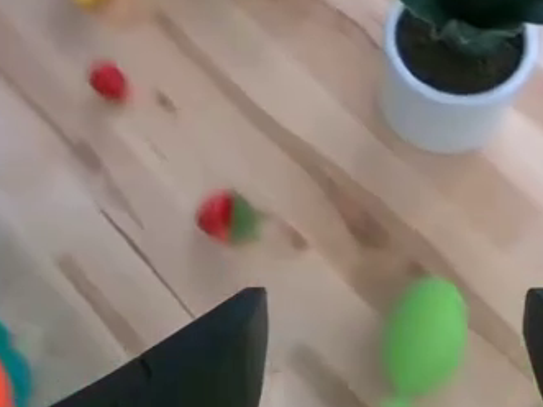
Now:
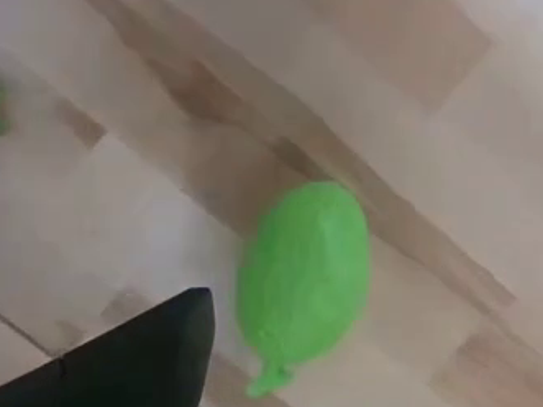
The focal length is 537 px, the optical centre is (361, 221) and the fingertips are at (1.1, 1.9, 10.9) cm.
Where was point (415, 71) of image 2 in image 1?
[495, 226]
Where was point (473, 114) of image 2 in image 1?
[532, 254]
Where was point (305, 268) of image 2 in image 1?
[419, 330]
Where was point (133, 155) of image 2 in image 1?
[324, 261]
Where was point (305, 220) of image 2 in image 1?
[423, 302]
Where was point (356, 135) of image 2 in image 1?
[458, 261]
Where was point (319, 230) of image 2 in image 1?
[431, 307]
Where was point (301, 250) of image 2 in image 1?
[417, 319]
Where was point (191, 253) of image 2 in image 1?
[347, 323]
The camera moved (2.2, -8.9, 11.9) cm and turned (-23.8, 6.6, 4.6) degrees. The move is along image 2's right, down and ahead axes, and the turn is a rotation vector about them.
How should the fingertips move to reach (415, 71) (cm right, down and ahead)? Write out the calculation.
Match in image 1: (495, 226)
Lens distortion: small
Corrected for the turn = (495, 226) rotated by (23.8, -6.6, -4.6) degrees = (430, -17)
Parallax in y = -17 − 71 = -88 px
Pixels from centre = -17 − 221 = -238 px
Depth = (focal length × move down − pixels from centre × move ahead) ÷ parallax = (537 × (-8.9) − (-238) × 11.9) ÷ (-88) = (-4779.3 − (-2832.2)) ÷ (-88) = -1947.1 ÷ (-88) = 22.1 cm
Right of the camera = (x − centre x) × depth ÷ focal length = (415 − 361) × 22.1 ÷ 537 = 2.2 cm
Down from the camera = (y − centre y) × depth ÷ focal length = (71 − 221) × 22.1 ÷ 537 = -6.2 cm
Offset = (right, down, depth) − fingertips = (2.2, -6.2, 22.1) − (1.1, 1.9, 10.9) = (1.1, -8.1, 11.2) cm
Would closing now pinch that exact spot? no
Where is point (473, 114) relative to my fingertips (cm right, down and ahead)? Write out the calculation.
Match in image 1: (532, 254)
Lens distortion: small
Corrected for the turn = (532, 254) rotated by (23.8, -6.6, -4.6) degrees = (467, 13)
Parallax in y = 13 − 114 = -101 px
Pixels from centre = 13 − 221 = -208 px
Depth = (focal length × move down − pixels from centre × move ahead) ÷ parallax = (537 × (-8.9) − (-208) × 11.9) ÷ (-101) = (-4779.3 − (-2475.2)) ÷ (-101) = -2304.1 ÷ (-101) = 22.8 cm
Right of the camera = (x − centre x) × depth ÷ focal length = (473 − 361) × 22.8 ÷ 537 = 4.8 cm
Down from the camera = (y − centre y) × depth ÷ focal length = (114 − 221) × 22.8 ÷ 537 = -4.5 cm
Offset = (right, down, depth) − fingertips = (4.8, -4.5, 22.8) − (1.1, 1.9, 10.9) = (3.7, -6.4, 11.9) cm
Would closing now pinch that exact spot? no
